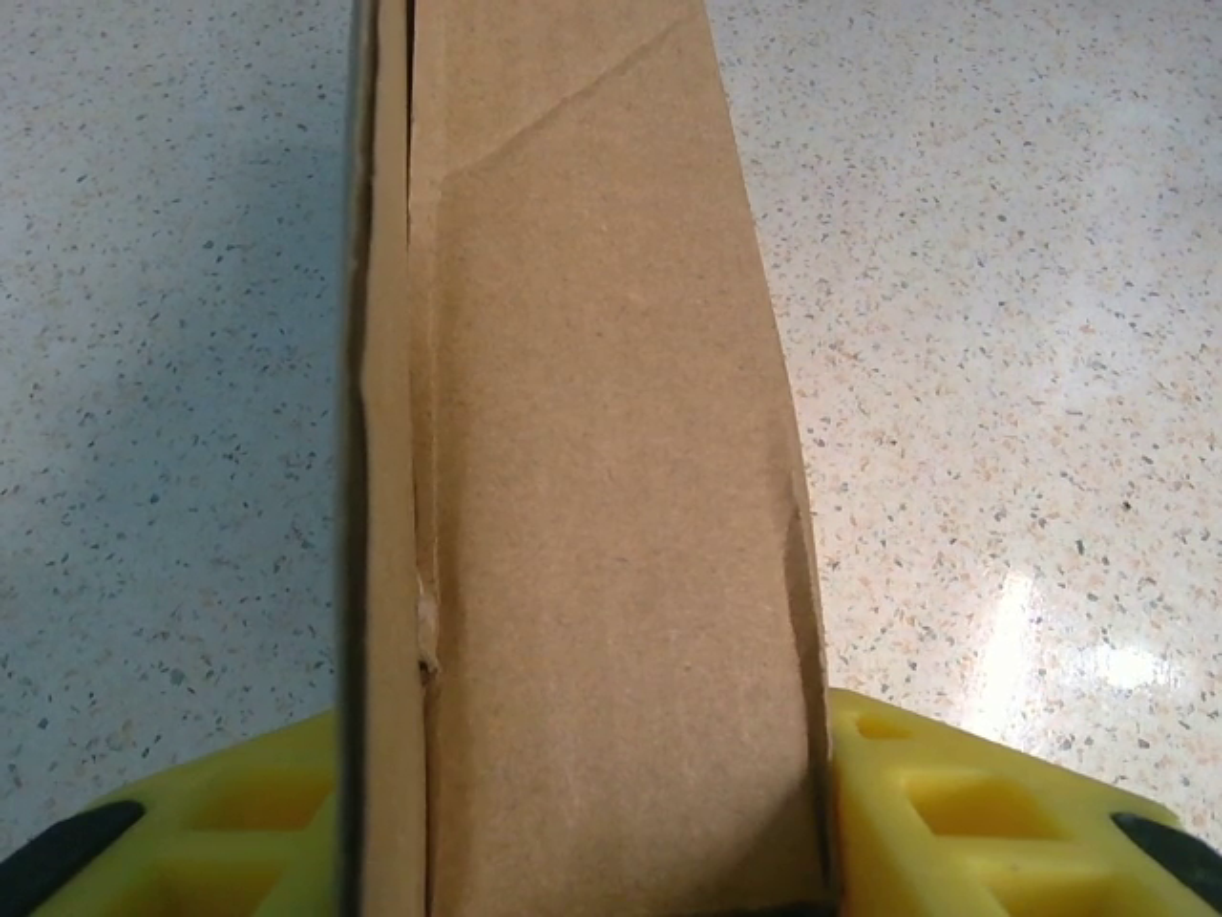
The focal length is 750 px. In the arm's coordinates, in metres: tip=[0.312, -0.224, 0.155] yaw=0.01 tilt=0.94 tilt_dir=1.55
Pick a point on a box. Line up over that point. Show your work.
Box: at (587, 705)
Where the gripper would land: (621, 730)
Error right in the image ≈ -0.004 m
Error up in the image ≈ 0.000 m
Image right, in the arm's axes = (cos(yaw), sin(yaw)) = (cos(0.01), sin(0.01)) = (1.000, 0.010)
Image up, in the arm's axes = (-sin(yaw), cos(yaw)) = (-0.010, 1.000)
Move = error right · image right + error up · image up = -0.004 · (1.000, 0.010) + 0.000 · (-0.010, 1.000) = (-0.004, 0.000) m
Goal = tip + move = (0.312, -0.224) + (-0.004, 0.000) = (0.308, -0.224) m
Length of the move = √((-0.004)² + 0.000²) = 0.004 m
Already lined up (within 0.02 m)? 0.004 < 0.02, so yes
